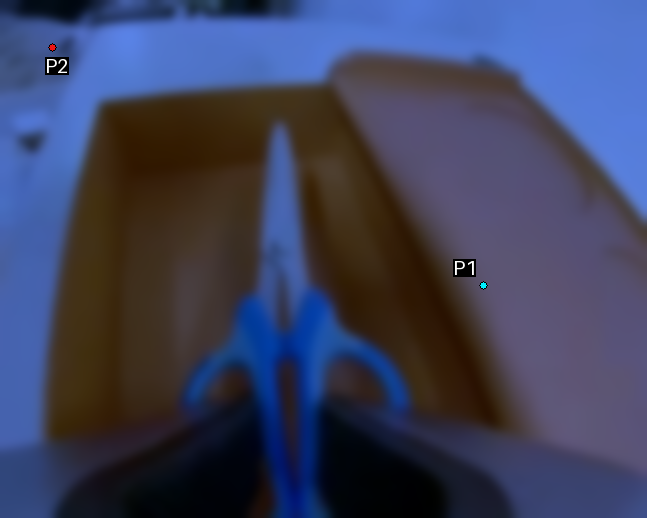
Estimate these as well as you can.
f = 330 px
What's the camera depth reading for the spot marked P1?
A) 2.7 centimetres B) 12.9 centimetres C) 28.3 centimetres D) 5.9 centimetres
B

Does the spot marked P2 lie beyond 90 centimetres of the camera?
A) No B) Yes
B

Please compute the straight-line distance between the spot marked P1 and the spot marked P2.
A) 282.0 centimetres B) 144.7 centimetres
A

